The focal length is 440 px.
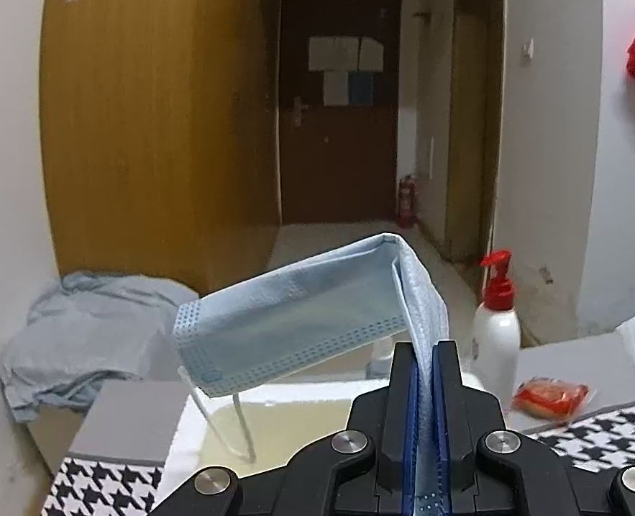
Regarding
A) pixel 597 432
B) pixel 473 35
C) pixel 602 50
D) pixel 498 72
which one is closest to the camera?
pixel 597 432

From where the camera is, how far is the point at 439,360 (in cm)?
10.7

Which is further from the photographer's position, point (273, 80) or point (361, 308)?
point (273, 80)

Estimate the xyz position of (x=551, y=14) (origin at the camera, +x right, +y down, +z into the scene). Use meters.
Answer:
(0.846, -0.946, 1.333)

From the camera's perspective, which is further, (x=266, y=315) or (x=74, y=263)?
(x=74, y=263)

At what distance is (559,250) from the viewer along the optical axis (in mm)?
1467

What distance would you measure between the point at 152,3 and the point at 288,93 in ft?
8.430

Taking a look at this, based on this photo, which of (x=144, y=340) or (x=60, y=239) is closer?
(x=144, y=340)

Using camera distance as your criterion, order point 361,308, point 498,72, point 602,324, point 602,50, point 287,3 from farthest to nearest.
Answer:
point 287,3 → point 498,72 → point 602,324 → point 602,50 → point 361,308

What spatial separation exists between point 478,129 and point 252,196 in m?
1.471

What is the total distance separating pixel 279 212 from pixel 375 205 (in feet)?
2.805

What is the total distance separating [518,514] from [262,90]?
2.967 metres

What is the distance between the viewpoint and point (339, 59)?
3512 millimetres

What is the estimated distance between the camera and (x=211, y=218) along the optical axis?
154.9 centimetres

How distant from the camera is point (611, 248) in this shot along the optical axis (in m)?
1.278

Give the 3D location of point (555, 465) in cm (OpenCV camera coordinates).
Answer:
(4.0, 3.8, 6.5)

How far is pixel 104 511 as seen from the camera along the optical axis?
1.108 feet

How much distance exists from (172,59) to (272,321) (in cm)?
129.2

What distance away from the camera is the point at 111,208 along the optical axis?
1352 mm

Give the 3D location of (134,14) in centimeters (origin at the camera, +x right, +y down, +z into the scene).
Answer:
(-61.5, -72.4, 114.6)

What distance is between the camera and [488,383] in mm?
368

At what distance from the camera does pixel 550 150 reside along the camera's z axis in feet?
4.847

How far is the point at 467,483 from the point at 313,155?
12.553 feet
